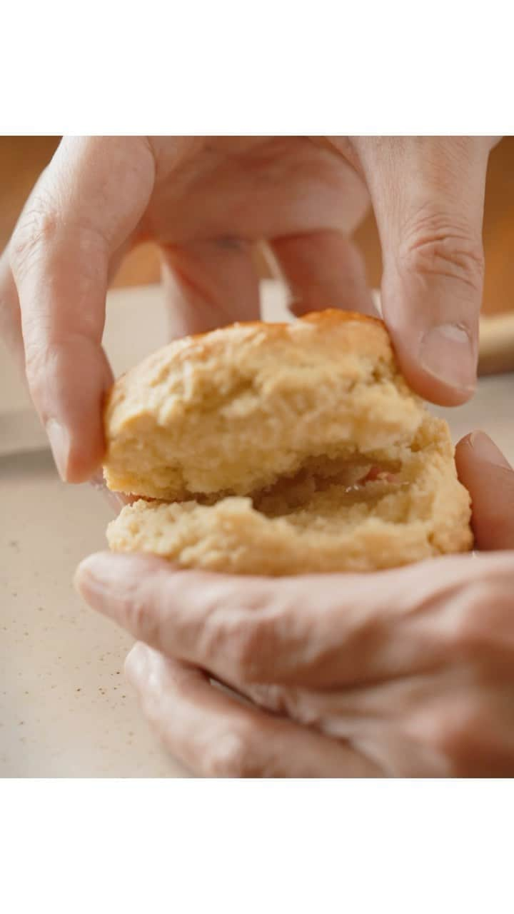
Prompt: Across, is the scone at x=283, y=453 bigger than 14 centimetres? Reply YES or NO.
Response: NO

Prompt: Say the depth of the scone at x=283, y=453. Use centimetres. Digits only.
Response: 23.7

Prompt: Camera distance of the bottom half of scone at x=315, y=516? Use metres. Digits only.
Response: 0.244

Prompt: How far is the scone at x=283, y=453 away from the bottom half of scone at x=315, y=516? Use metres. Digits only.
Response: 0.015

